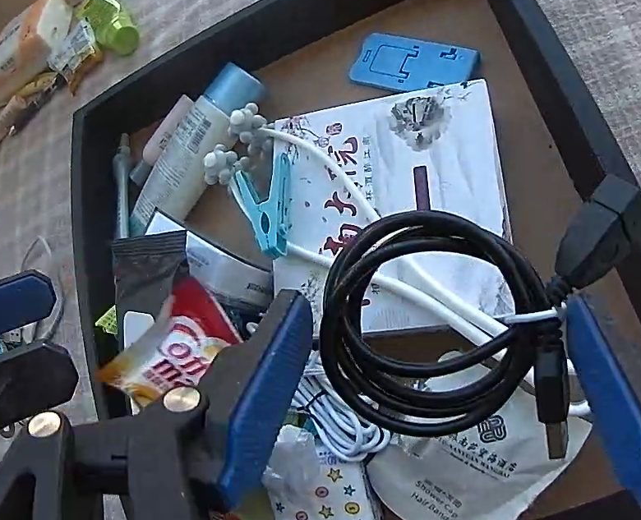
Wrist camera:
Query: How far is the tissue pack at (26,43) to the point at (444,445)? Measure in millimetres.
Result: 497
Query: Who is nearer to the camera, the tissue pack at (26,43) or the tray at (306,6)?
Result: tray
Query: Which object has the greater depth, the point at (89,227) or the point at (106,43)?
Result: point at (106,43)
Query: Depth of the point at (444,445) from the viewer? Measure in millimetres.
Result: 213
